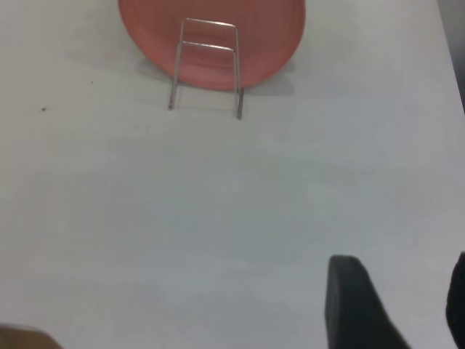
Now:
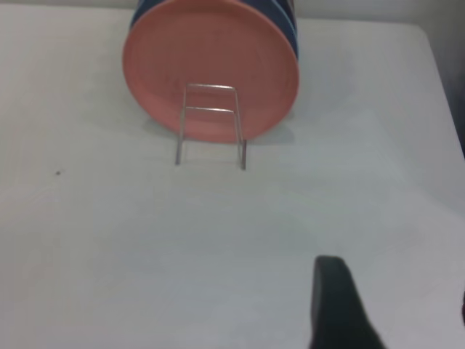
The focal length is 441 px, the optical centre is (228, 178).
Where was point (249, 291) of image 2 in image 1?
[238, 240]
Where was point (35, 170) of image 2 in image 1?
[17, 104]
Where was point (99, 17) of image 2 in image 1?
out of view
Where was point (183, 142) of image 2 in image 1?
[177, 87]
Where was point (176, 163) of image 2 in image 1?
[169, 109]
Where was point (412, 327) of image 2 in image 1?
[403, 286]
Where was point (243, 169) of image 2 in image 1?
[239, 119]
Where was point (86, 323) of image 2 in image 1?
[65, 263]
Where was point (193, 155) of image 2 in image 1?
[187, 101]
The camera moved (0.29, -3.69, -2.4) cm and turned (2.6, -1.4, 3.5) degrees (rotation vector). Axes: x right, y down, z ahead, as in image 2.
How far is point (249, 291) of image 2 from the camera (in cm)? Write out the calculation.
In image 1: (238, 240)
Lens distortion: small
Corrected for the turn = (238, 240) rotated by (-2.6, 1.4, -3.5) degrees = (253, 260)
Parallax in y = 260 - 291 = -31 px
Pixels from centre = 260 - 178 = 82 px
Depth = (focal length × move down - pixels from centre × move ahead) / parallax = (441 × (-3.69) - 82 × (-2.4)) / (-31) = (-1627.29 - (-196.8)) / (-31) = -1430.49 / (-31) = 46.1 cm
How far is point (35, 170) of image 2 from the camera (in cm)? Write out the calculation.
In image 1: (17, 104)
Lens distortion: small
Corrected for the turn = (17, 104) rotated by (-2.6, 1.4, -3.5) degrees = (28, 138)
Parallax in y = 138 - 170 = -32 px
Pixels from centre = 138 - 178 = -40 px
Depth = (focal length × move down - pixels from centre × move ahead) / parallax = (441 × (-3.69) - (-40) × (-2.4)) / (-32) = (-1627.29 - 96) / (-32) = -1723.29 / (-32) = 53.9 cm
